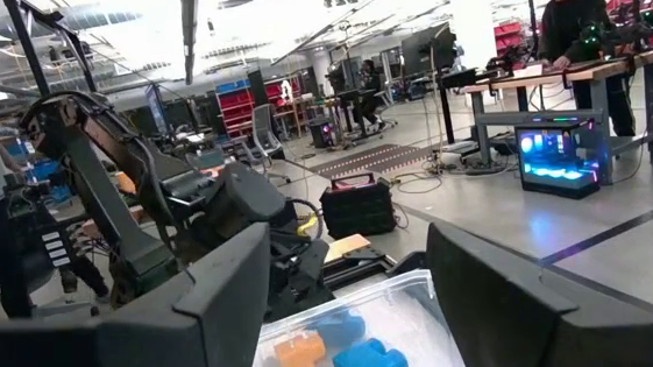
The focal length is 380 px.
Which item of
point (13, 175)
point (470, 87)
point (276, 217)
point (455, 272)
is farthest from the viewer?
point (470, 87)

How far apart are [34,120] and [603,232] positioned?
2.620 meters

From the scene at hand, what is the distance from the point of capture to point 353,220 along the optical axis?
2845mm

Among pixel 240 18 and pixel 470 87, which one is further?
pixel 240 18

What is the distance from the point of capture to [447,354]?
17.34 inches

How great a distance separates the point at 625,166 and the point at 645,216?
97.9 cm

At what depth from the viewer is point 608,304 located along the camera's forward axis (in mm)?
64

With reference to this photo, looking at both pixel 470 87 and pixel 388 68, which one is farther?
pixel 388 68

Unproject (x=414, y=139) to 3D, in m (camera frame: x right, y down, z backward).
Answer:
(1.163, -0.586, -5.011)

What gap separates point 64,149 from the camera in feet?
1.679

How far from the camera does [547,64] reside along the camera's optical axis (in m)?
2.952

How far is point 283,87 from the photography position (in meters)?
5.403

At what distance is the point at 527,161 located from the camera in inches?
118.45

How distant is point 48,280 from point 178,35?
13.095ft

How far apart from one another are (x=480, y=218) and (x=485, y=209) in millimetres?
172

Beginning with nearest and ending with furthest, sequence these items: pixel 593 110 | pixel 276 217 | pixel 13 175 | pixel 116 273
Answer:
1. pixel 276 217
2. pixel 116 273
3. pixel 13 175
4. pixel 593 110

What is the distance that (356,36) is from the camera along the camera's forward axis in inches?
209.52

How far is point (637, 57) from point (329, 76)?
356.1 cm

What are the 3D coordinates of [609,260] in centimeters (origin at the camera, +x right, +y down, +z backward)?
(141.2, 38.3, -192.4)

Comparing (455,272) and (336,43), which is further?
(336,43)

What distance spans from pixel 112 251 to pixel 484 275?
1.872 feet

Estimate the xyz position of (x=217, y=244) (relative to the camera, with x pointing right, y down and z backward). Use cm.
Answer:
(-12.5, 6.9, -42.7)

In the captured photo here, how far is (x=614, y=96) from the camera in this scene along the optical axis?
116.97 inches
